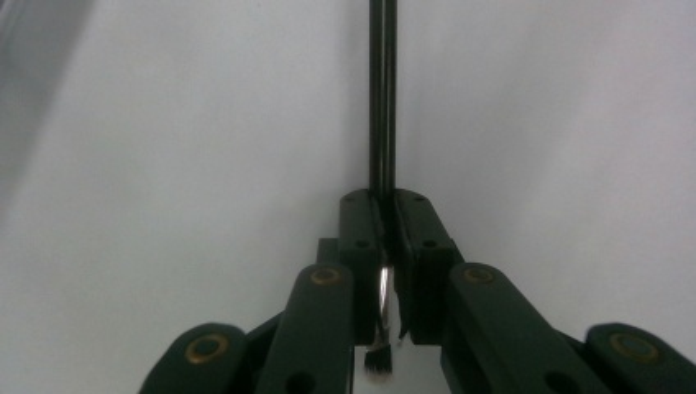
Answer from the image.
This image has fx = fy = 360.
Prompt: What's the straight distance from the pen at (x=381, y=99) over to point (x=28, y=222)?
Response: about 10.6 cm

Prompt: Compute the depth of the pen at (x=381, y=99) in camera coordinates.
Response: about 8.4 cm

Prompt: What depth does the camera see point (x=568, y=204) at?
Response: about 11.6 cm

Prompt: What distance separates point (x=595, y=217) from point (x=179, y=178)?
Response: about 13.3 cm

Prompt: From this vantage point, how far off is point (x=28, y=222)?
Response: about 10.2 cm

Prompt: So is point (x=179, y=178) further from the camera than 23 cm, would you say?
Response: no

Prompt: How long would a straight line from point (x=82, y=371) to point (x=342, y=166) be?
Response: about 10.1 cm

